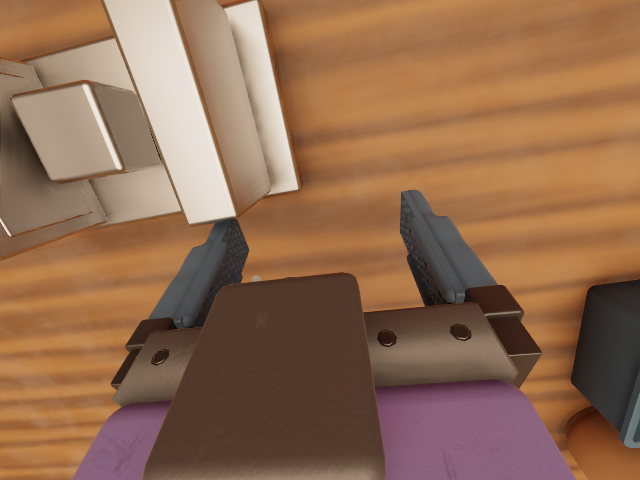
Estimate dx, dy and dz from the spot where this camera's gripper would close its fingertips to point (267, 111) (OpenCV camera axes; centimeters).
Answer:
(-3.5, -7.6, 1.9)

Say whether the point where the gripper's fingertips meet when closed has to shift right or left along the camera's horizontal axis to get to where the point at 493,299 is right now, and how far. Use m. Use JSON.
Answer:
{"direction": "right", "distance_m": 0.053}

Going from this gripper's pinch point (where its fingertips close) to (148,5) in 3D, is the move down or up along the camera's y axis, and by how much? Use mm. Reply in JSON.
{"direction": "up", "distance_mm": 76}

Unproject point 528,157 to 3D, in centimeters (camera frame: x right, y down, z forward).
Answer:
(15.8, -6.3, 20.0)

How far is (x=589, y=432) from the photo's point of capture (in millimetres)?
268

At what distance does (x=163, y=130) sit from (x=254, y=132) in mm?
69

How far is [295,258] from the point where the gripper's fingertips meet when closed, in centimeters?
8.8

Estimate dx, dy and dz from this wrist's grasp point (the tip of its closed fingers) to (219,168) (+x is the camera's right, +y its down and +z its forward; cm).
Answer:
(-4.4, -2.2, -4.0)

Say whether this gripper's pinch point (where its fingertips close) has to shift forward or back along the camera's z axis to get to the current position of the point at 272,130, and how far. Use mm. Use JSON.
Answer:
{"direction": "forward", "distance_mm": 23}

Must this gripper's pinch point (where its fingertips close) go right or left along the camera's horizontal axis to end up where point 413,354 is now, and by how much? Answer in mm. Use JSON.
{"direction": "right", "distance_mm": 22}

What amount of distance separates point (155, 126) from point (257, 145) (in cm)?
7.0

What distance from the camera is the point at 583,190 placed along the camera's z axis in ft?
0.678

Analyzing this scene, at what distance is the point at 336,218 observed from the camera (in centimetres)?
22.4

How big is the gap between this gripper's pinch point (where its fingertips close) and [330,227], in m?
0.070

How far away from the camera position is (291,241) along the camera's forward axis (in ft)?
0.765

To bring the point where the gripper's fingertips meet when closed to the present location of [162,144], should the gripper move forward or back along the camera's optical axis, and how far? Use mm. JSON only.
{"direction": "back", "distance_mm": 43}

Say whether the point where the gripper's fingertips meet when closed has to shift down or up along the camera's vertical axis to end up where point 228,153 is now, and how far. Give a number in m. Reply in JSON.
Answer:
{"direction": "up", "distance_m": 0.031}

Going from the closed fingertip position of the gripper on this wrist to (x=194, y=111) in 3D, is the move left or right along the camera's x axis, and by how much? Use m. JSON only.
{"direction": "left", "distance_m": 0.052}

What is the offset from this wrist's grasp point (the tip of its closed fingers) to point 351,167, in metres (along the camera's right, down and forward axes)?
(0.025, -0.047, 0.050)

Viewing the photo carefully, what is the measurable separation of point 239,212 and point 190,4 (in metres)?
0.089
